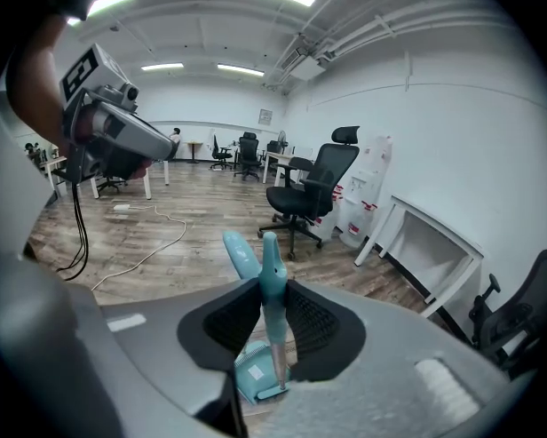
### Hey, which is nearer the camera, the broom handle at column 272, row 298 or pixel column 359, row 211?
broom handle at column 272, row 298

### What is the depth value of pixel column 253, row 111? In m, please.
3.892

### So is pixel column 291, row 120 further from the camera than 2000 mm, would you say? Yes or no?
Yes

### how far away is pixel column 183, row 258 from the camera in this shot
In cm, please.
89.1

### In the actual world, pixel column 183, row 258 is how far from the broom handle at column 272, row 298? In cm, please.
107.6

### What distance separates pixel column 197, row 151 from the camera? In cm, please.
408.4

